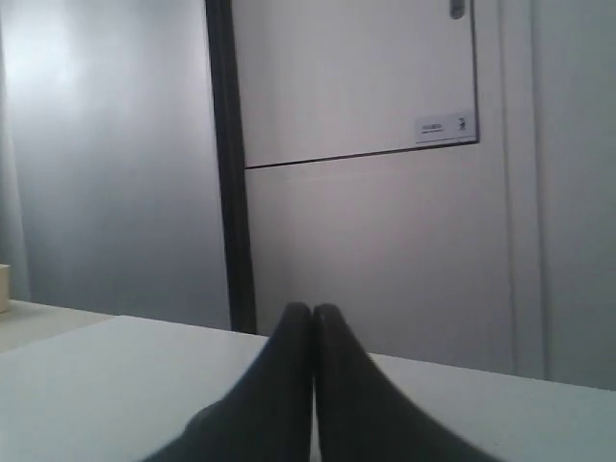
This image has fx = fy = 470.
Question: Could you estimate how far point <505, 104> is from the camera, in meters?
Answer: 1.104 m.

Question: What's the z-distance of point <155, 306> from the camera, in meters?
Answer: 1.849 m.

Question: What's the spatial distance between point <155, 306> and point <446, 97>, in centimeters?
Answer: 131.9 cm.

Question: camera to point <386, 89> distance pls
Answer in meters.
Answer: 1.277 m.

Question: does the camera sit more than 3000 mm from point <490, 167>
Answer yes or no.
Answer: No.

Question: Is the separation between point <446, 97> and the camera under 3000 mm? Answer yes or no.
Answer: Yes.

